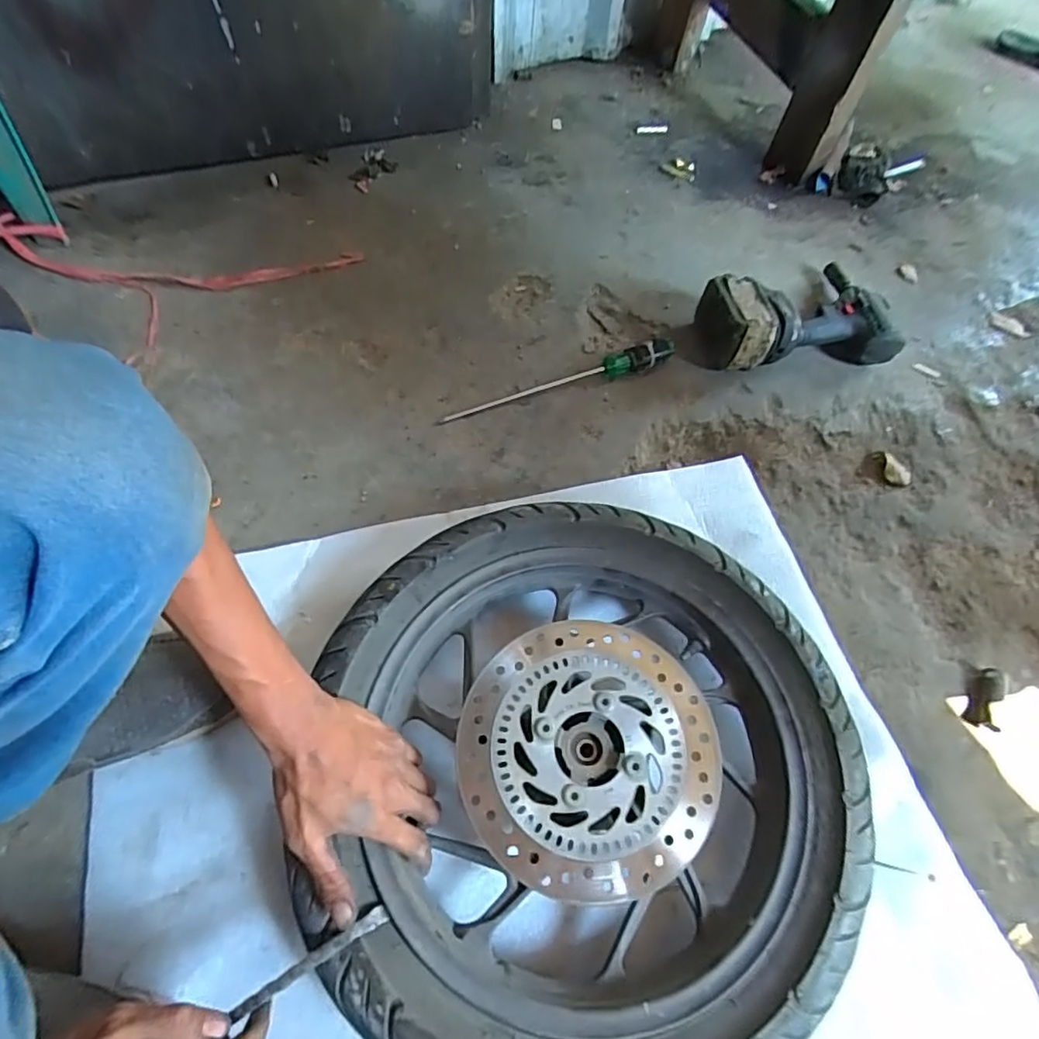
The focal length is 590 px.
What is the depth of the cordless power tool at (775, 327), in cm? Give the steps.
Edge pixels: (693, 321), (888, 313)
Actual size across the line of sight ≈ 27.6 cm
Size in pixels = sqrt((888 - 693)^2 + (321 - 313)^2) = 195 px
Depth = focal length * actual size / size in pixels = 590 * 27.6 / 195 = 83.5 cm
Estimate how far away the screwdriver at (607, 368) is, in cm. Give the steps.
Edge pixels: (439, 425), (672, 342)
Actual size across the line of sight ≈ 32.6 cm
Size in pixels = sqrt((672 - 439)^2 + (425 - 342)^2) = 247 px
Depth = focal length * actual size / size in pixels = 590 * 32.6 / 247 = 77.9 cm
